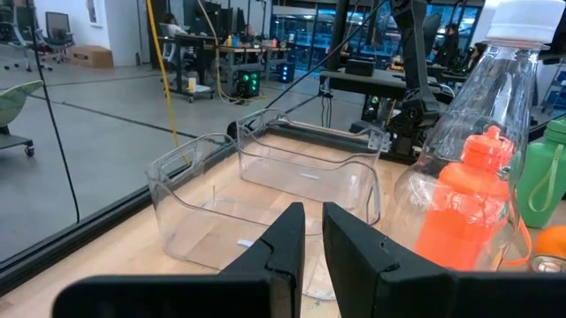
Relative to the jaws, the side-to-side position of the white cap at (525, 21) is 11.9 centimetres right.
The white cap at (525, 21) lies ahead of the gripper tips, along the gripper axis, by 7.3 centimetres.
